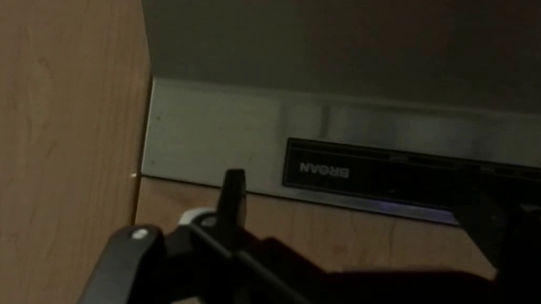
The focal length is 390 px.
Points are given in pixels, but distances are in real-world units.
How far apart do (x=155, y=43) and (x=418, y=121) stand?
15.9 cm

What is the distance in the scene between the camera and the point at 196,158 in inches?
9.97

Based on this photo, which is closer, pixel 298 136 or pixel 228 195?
pixel 228 195

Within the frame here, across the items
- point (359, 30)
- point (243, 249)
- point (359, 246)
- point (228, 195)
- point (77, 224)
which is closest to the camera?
point (243, 249)

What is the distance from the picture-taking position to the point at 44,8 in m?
0.293

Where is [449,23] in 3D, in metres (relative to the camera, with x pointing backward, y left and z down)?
(-0.166, -0.078, -0.056)

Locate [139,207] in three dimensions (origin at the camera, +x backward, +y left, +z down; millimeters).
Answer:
(-264, 88, 37)

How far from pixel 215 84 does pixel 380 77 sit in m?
0.105

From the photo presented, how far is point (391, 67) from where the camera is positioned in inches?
7.92

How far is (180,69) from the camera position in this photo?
247mm

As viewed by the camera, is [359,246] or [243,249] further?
[359,246]

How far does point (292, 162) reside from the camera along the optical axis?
0.780 feet

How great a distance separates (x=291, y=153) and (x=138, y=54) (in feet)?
0.428

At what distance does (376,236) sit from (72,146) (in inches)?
8.51

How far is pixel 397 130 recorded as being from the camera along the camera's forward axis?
0.735 ft

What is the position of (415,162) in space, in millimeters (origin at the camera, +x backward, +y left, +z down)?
(-221, -83, 6)

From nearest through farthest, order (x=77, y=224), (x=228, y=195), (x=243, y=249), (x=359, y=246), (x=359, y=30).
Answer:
(x=243, y=249) < (x=228, y=195) < (x=359, y=30) < (x=359, y=246) < (x=77, y=224)

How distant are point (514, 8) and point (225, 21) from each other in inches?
5.04

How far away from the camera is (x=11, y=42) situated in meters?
0.298

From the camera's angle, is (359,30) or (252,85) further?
(252,85)

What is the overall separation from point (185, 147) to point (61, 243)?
115mm

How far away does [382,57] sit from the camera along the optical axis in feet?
0.640

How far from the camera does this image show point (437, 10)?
0.161m
